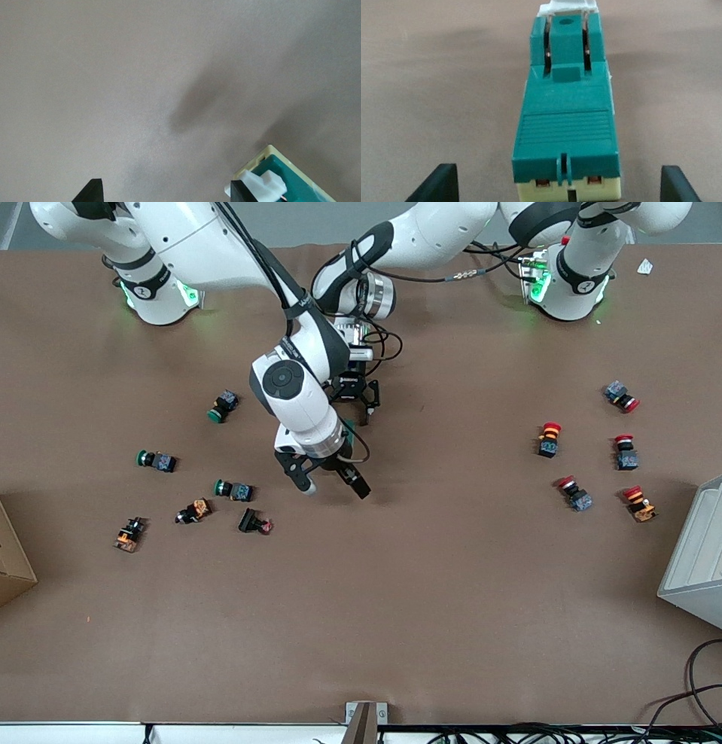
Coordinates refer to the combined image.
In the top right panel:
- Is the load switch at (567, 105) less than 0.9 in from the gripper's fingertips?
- nope
